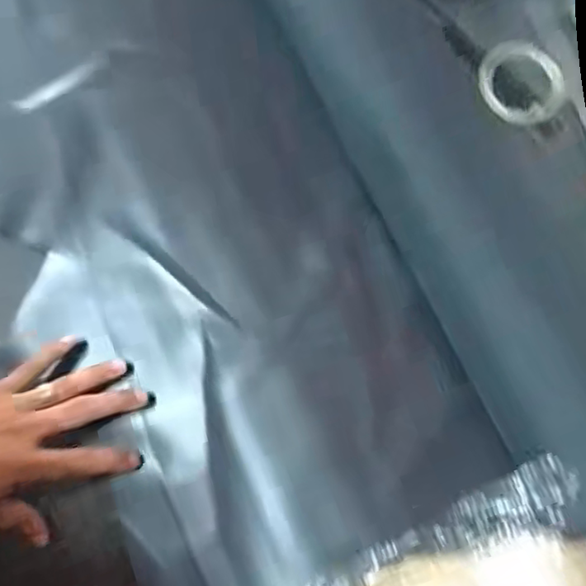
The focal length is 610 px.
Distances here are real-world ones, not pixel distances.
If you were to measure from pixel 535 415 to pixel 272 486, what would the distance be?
0.281m

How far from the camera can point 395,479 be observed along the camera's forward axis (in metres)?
0.591

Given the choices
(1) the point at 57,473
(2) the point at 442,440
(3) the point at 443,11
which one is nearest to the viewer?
(1) the point at 57,473

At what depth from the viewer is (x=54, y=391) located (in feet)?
1.628

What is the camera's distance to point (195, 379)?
559mm

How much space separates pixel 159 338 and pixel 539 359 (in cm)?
38.3

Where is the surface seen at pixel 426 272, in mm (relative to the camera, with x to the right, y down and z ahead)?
(143, -22, 659)

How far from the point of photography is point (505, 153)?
643mm

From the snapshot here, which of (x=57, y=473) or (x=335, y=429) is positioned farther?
(x=335, y=429)

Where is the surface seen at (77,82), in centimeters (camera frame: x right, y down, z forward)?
(-21.5, -21.0, 61.2)

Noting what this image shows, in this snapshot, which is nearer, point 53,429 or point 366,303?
point 53,429

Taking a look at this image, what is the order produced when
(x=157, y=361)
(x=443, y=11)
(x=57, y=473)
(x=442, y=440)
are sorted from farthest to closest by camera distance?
(x=443, y=11) > (x=442, y=440) > (x=157, y=361) > (x=57, y=473)

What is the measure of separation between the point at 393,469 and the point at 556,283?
0.822 feet

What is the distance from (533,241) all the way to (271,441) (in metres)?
0.332

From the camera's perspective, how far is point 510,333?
64.1cm

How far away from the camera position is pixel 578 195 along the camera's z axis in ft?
2.024

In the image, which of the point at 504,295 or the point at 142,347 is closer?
the point at 142,347

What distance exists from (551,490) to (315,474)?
210mm

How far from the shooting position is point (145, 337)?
559mm

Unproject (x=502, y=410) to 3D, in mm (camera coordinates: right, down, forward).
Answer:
(218, 123, 638)

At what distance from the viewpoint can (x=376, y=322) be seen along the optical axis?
633mm

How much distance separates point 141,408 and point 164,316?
8.5 centimetres

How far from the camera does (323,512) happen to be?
564 mm
